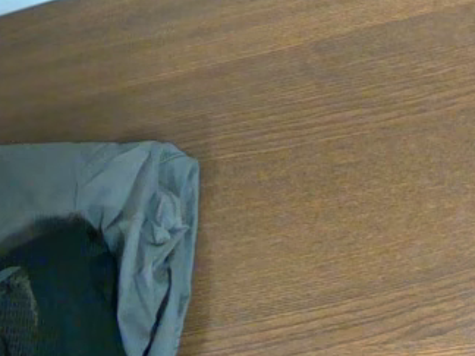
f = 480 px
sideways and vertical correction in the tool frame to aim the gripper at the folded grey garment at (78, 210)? left by 165 millimetres / down by 176 millimetres
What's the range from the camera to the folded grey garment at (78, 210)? approximately 411 millimetres
